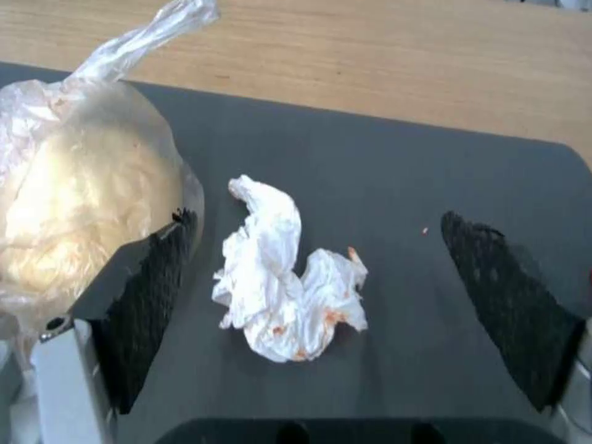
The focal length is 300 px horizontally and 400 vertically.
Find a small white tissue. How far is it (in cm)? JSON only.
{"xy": [287, 313], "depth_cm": 12.9}
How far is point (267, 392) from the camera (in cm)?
12.9
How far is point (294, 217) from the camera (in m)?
0.149
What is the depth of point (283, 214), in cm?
15.0
